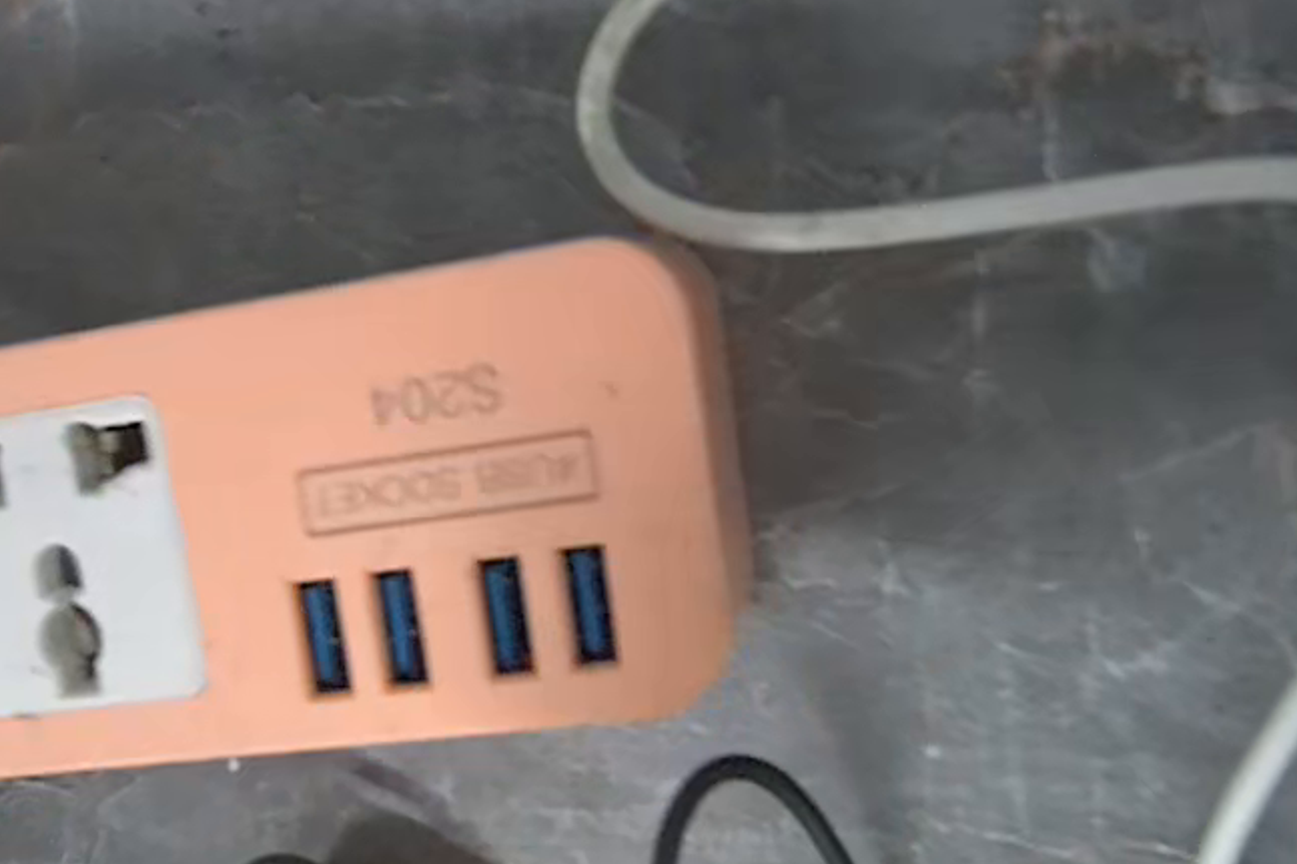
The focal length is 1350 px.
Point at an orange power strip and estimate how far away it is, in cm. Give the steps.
Pixel: (377, 512)
Edges: (96, 332), (162, 762)
Size in pixels = √((162 − 96)² + (762 − 332)²) = 435 px
Real size ≈ 4.8 cm
Distance from the camera = focal length × real size ÷ size in pixels = 1350 × 4.8 ÷ 435 = 14.9 cm
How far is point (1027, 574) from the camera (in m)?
0.157
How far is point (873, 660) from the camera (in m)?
0.166
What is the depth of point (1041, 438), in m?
0.155
